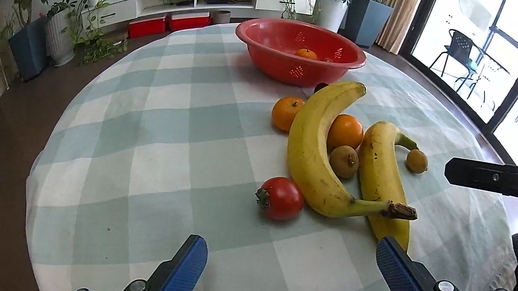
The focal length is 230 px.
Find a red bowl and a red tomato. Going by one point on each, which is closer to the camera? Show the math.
Red bowl: pixel (272, 41), depth ≈ 36.1 cm
Red tomato: pixel (280, 198), depth ≈ 16.5 cm
Compare the depths: 16.5 < 36.1
Answer: red tomato
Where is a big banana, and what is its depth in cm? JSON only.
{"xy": [326, 194], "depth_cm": 17.5}
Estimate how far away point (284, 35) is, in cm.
36.7
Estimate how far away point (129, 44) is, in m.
1.300
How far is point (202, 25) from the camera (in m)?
1.577
